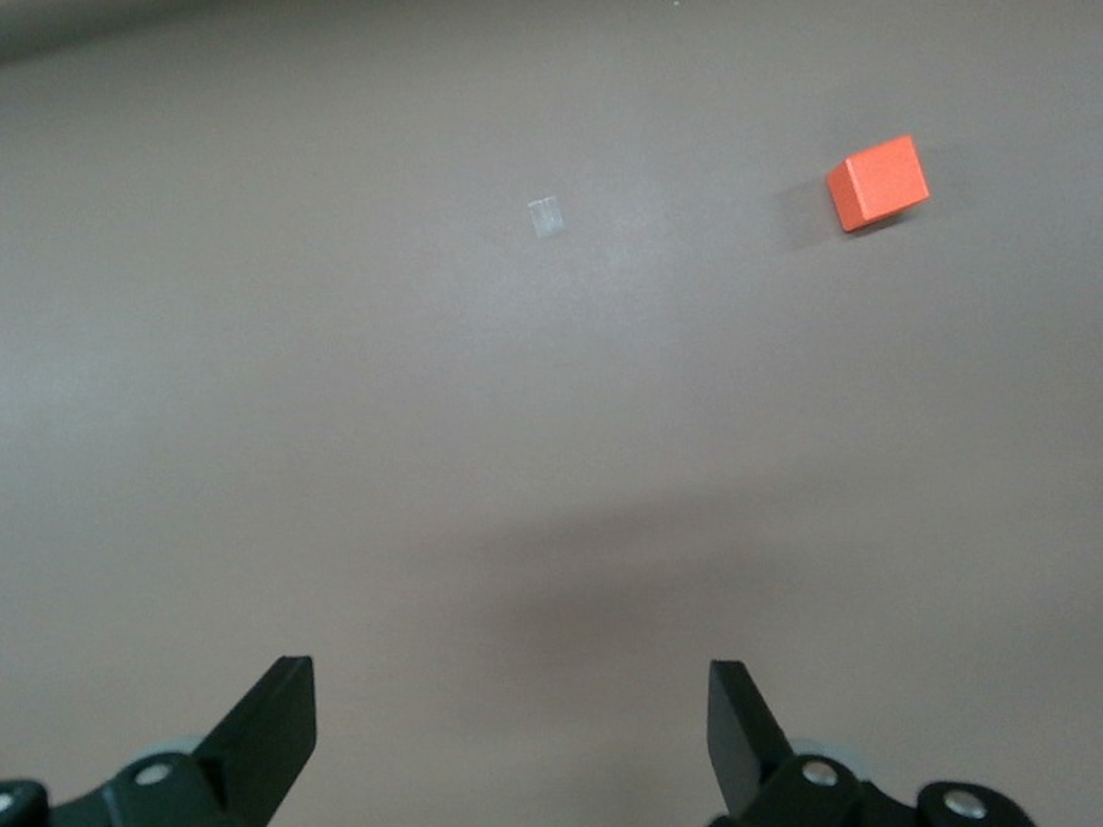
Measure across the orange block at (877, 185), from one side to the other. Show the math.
Physical span ≈ 5.2 cm
Opposite edges: (863, 150), (890, 215)
Span in pixels = √((890 − 863)² + (215 − 150)²) = 70 px
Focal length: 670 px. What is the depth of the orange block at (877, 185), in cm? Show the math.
Distance = focal length × physical span / span in pixels = 670 × 5.2 / 70 = 49.8 cm
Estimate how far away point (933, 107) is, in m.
0.524
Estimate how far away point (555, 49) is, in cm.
54.4
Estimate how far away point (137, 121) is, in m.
0.579
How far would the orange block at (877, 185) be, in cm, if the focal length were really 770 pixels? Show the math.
Distance = focal length × physical span / span in pixels = 770 × 5.2 / 70 = 57.2 cm
